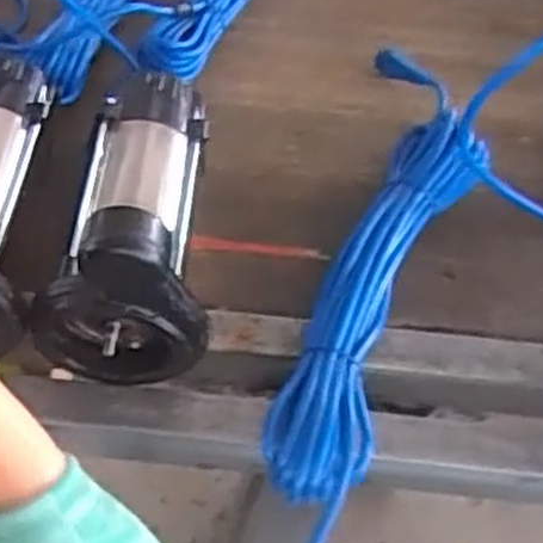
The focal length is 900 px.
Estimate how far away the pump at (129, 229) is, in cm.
66.5
